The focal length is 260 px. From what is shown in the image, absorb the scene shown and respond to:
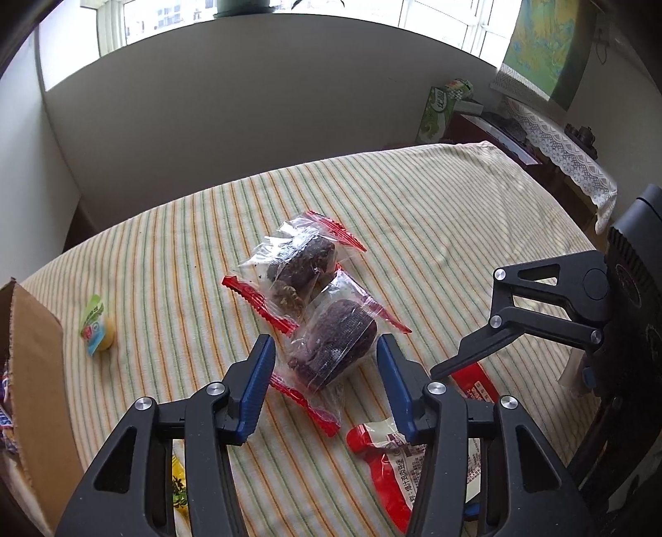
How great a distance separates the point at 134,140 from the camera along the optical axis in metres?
0.402

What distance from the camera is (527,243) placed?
0.700ft

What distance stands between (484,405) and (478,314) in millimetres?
112

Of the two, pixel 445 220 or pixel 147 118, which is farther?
pixel 147 118

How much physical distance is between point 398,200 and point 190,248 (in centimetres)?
18.2

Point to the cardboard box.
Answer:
(37, 371)

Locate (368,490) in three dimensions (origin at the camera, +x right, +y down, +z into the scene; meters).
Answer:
(0.022, 0.111, 0.095)

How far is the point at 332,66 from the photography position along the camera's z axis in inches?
19.30

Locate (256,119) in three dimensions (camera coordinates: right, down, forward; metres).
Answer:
(-0.174, -0.388, 0.534)

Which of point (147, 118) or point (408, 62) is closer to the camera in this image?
point (147, 118)

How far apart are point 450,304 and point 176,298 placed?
0.188 m

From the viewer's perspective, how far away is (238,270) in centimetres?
14.7

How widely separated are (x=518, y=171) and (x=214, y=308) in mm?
446

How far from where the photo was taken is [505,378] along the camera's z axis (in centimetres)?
13.2

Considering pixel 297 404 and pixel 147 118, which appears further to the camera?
pixel 147 118

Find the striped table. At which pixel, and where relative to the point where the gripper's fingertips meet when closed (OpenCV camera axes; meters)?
(455, 215), offset (0.126, -0.093, 0.090)

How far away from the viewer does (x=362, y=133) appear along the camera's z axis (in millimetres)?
712

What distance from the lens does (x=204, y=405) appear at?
0.066 meters

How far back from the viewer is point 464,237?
0.205 m
